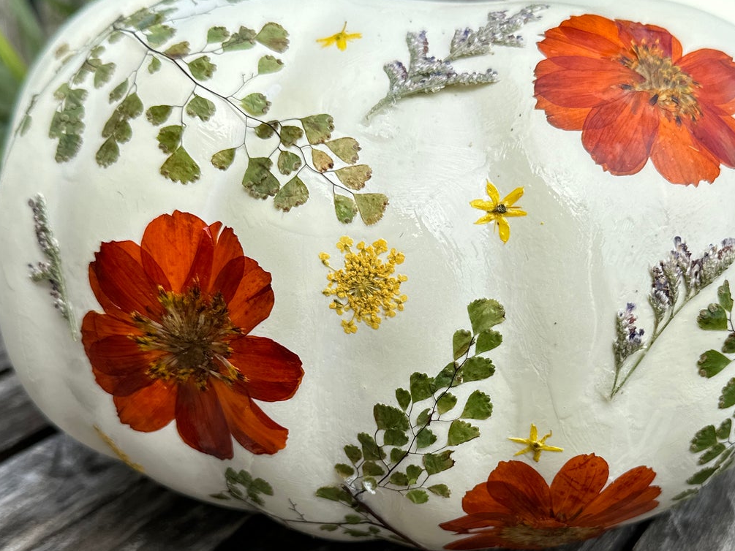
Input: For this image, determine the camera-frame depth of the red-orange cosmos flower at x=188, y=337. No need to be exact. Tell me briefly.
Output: It's about 388 millimeters away.
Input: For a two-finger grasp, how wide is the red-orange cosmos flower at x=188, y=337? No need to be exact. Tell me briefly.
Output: About 60 millimeters.
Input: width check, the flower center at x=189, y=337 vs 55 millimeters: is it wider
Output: No
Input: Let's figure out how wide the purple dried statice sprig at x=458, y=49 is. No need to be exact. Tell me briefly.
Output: About 18 millimeters, judging by the image.
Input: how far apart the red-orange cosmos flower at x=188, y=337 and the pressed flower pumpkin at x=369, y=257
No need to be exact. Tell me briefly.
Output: Somewhere around 52 millimeters.
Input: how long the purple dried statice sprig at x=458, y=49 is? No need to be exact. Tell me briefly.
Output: My estimate is 51 millimeters.
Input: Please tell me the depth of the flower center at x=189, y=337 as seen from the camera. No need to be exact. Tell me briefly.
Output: Maybe 387 millimeters.
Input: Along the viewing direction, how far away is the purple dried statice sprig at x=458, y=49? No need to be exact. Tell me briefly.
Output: Around 390 millimeters.
